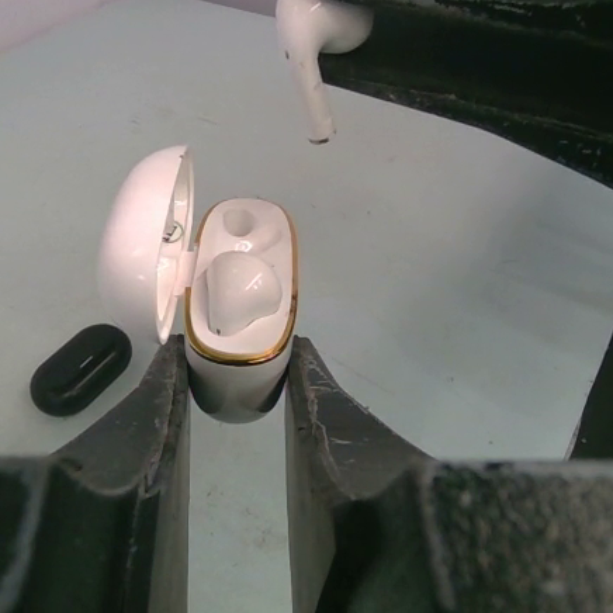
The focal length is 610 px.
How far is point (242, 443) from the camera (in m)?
0.337
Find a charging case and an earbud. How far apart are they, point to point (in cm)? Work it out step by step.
Charging case: at (155, 262), depth ≈ 10.9 cm
Earbud: at (242, 279), depth ≈ 11.7 cm
Difference in the image plane ≈ 1.6 cm
Depth difference = 11.7 − 10.9 = 0.8 cm
Distance = √(difference in the image plane² + depth difference²) = √(1.6² + 0.8²) = 1.8 cm
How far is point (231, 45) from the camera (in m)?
0.712
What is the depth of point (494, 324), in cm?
39.3
